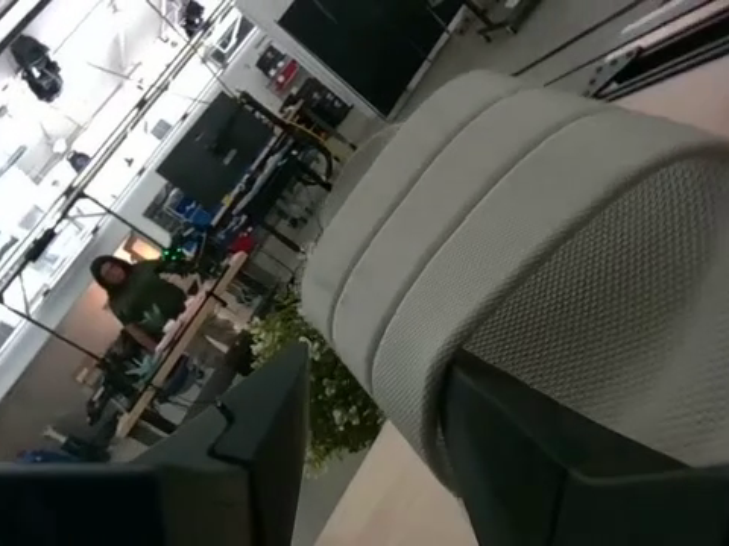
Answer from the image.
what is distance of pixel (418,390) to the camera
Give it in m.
I'd estimate 0.101 metres.
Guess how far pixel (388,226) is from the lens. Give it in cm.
It's roughly 12.8 centimetres from the lens.
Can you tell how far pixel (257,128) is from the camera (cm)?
I'd estimate 314.5 centimetres.
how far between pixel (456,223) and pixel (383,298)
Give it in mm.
About 24 millimetres, straight-line.
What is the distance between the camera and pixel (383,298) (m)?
That's 0.118 metres.
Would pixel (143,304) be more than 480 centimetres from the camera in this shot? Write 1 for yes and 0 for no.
0
